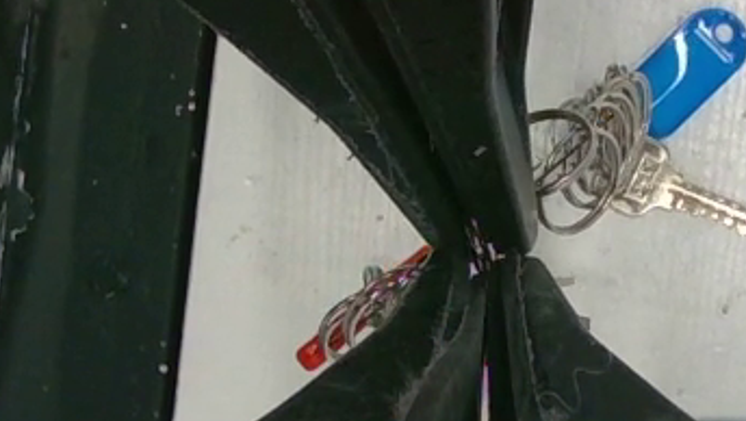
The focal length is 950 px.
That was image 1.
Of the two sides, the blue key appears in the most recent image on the right.
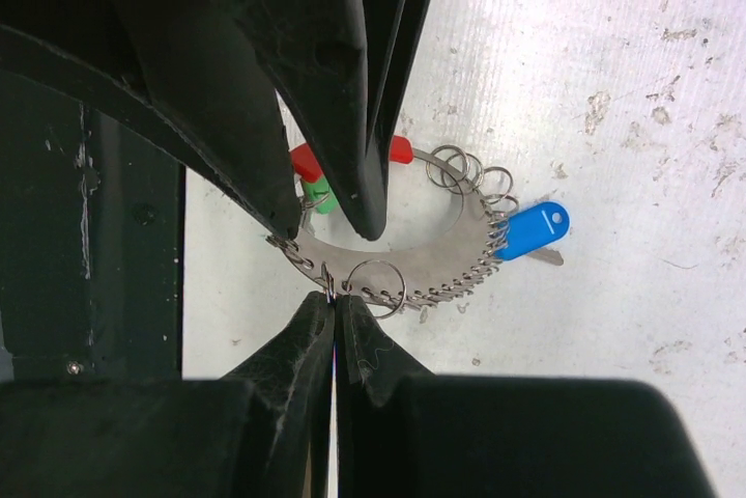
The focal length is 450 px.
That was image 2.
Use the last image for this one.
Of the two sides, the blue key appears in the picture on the right.
